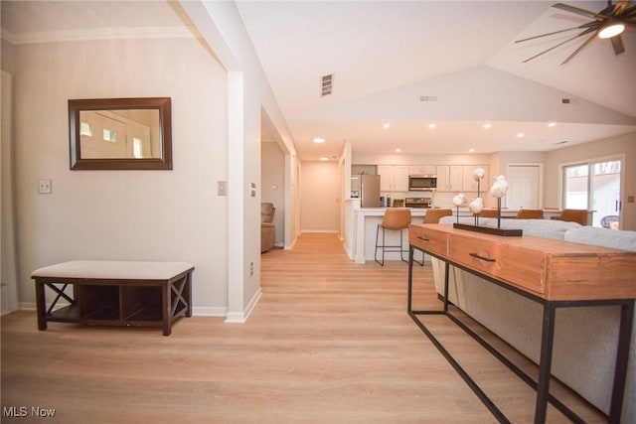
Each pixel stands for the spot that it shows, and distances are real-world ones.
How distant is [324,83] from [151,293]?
3.08 m

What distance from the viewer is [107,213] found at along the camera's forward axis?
7.17ft

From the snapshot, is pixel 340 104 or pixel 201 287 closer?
pixel 201 287

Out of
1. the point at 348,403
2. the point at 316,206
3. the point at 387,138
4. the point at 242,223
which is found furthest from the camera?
the point at 316,206

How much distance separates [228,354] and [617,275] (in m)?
1.96

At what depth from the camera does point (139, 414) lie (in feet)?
3.72

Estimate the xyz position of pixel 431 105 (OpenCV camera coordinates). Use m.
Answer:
(1.90, -1.77, 4.00)

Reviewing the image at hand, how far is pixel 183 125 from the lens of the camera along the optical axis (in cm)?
213

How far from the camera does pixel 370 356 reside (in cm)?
156

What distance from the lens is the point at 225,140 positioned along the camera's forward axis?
213 centimetres

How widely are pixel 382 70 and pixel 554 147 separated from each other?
223 inches

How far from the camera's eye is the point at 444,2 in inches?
86.1

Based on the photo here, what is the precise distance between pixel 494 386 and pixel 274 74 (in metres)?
3.30

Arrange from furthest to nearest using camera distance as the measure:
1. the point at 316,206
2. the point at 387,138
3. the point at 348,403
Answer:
1. the point at 316,206
2. the point at 387,138
3. the point at 348,403

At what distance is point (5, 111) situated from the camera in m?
2.14

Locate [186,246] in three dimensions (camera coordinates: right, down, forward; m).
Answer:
(-1.19, 0.31, 2.17)

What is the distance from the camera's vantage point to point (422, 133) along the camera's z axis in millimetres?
4781

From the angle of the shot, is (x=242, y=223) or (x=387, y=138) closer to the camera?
(x=242, y=223)

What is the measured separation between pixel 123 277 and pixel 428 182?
662 cm

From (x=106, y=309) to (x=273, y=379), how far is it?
1663 millimetres

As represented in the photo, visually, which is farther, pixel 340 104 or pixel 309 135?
pixel 309 135

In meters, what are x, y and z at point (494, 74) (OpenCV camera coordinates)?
(2.92, -2.27, 3.98)

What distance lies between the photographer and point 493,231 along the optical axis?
4.46ft
